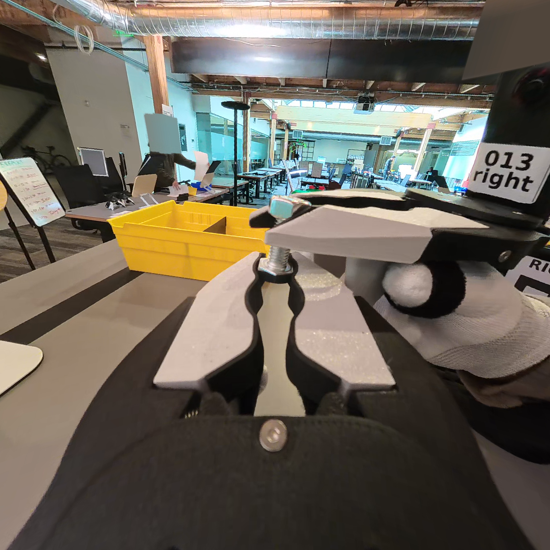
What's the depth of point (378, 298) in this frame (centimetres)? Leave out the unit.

12.5

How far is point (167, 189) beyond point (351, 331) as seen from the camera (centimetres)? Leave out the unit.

332.7

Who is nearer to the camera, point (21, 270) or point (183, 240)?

point (183, 240)

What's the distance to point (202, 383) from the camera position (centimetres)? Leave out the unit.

6.3

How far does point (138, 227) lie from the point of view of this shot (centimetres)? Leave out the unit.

39.7

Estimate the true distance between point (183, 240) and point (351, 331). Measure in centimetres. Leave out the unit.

37.6

